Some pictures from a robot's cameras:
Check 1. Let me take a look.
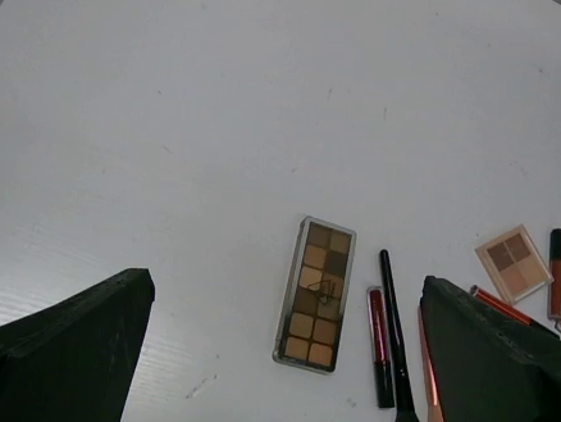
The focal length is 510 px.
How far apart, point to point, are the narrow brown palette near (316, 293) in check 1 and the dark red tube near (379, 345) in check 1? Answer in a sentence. Taking depth into account, the narrow brown palette near (316, 293) in check 1 and the dark red tube near (379, 345) in check 1 are 71 mm apart.
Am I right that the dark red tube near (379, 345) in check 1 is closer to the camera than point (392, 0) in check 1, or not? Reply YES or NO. YES.
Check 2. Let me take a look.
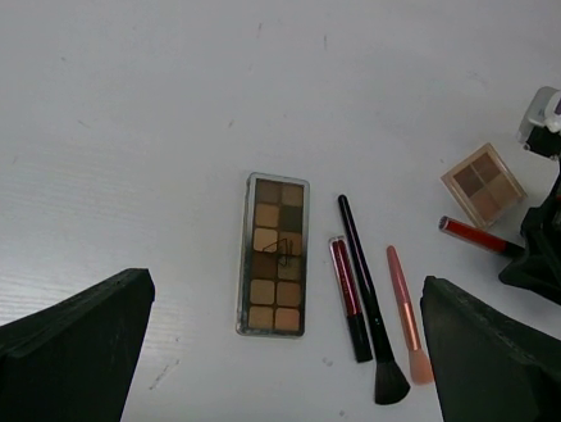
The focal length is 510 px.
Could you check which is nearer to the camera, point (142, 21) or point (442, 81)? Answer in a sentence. For point (142, 21) versus point (442, 81), closer to the camera is point (142, 21).
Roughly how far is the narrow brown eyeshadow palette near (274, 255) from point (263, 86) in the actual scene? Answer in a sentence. The actual distance between the narrow brown eyeshadow palette near (274, 255) and point (263, 86) is close to 153 mm.
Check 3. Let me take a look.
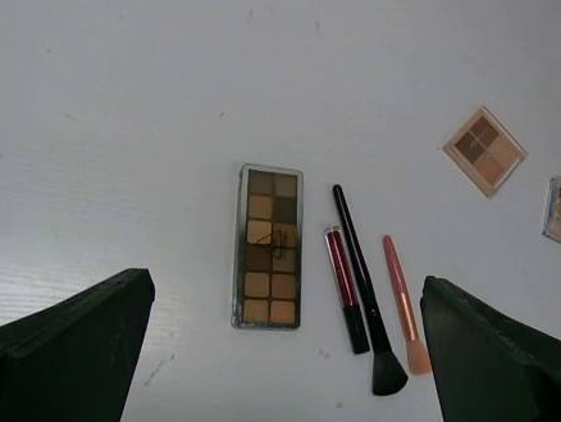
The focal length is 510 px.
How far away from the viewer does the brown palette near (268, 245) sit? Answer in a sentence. The brown palette near (268, 245) has a depth from the camera of 396 mm.
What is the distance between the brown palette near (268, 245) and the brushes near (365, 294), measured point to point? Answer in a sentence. The brown palette near (268, 245) and the brushes near (365, 294) sit about 89 mm from each other.
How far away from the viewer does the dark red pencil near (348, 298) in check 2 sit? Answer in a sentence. From the look of it, the dark red pencil near (348, 298) in check 2 is 406 mm from the camera.
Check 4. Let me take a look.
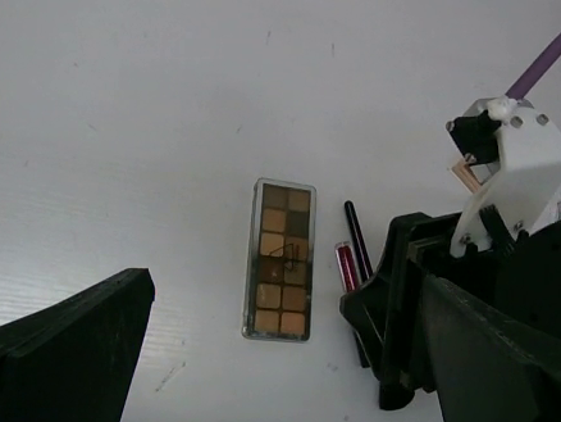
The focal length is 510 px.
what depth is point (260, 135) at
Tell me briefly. Point (260, 135) is at a depth of 440 mm.
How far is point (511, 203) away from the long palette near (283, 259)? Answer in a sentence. A straight line from point (511, 203) to the long palette near (283, 259) would be 204 mm long.
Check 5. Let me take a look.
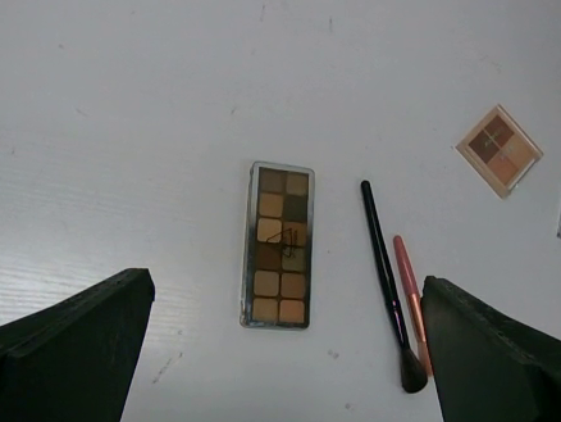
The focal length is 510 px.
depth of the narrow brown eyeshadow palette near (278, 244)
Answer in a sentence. In camera coordinates, the narrow brown eyeshadow palette near (278, 244) has a depth of 393 mm.
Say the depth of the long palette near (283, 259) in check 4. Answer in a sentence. The depth of the long palette near (283, 259) in check 4 is 405 mm.
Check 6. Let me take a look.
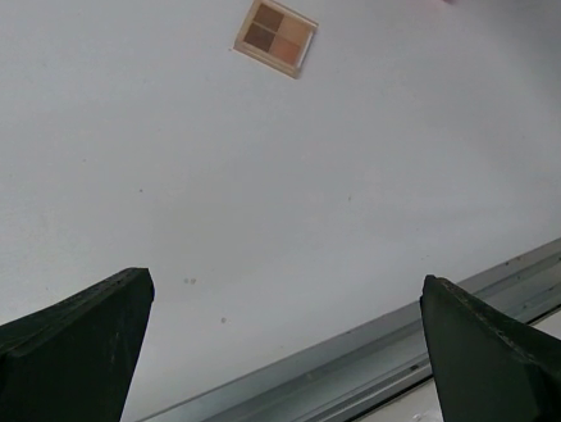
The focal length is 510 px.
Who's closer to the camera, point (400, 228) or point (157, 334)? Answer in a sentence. Of the two, point (400, 228) and point (157, 334), the one nearest the camera is point (157, 334).
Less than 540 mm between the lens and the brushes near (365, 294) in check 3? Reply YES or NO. YES.
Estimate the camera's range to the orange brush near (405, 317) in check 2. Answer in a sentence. Looking through the camera, the orange brush near (405, 317) in check 2 is about 416 mm away.
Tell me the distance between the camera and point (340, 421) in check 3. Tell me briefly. The camera depth at point (340, 421) in check 3 is 377 mm.
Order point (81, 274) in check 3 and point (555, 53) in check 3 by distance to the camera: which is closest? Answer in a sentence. Comparing how far point (81, 274) in check 3 and point (555, 53) in check 3 are from the camera, the nearer is point (81, 274) in check 3.
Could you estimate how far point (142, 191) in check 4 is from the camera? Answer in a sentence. Measured from the camera, point (142, 191) in check 4 is 398 mm away.
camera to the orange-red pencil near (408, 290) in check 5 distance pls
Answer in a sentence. The distance between the lens and the orange-red pencil near (408, 290) in check 5 is 411 mm.
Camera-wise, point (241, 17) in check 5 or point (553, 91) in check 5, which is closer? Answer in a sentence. Depth-wise, of point (241, 17) in check 5 and point (553, 91) in check 5, the nearer is point (241, 17) in check 5.
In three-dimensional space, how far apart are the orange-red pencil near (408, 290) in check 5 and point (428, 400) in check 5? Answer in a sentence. The Euclidean distance from the orange-red pencil near (408, 290) in check 5 to point (428, 400) in check 5 measures 89 mm.
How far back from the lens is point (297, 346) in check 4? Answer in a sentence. Seen from the camera, point (297, 346) in check 4 lies at a depth of 391 mm.
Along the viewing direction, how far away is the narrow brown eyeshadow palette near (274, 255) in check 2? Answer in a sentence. The depth of the narrow brown eyeshadow palette near (274, 255) in check 2 is 401 mm.
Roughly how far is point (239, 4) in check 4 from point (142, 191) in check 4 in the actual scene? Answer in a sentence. The real-world distance between point (239, 4) in check 4 and point (142, 191) in check 4 is approximately 207 mm.
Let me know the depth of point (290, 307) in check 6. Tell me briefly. The depth of point (290, 307) in check 6 is 411 mm.
